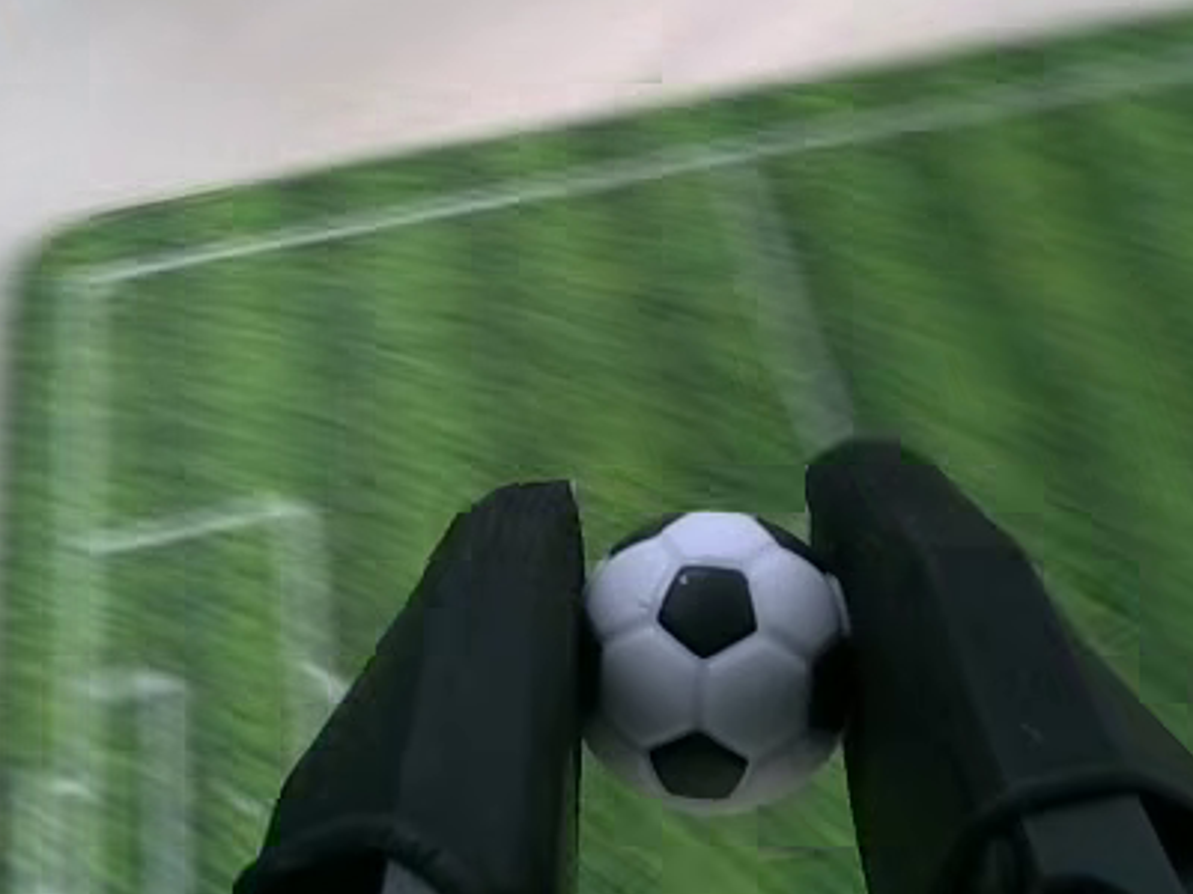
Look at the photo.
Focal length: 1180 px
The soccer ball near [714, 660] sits 82 millimeters from the camera.
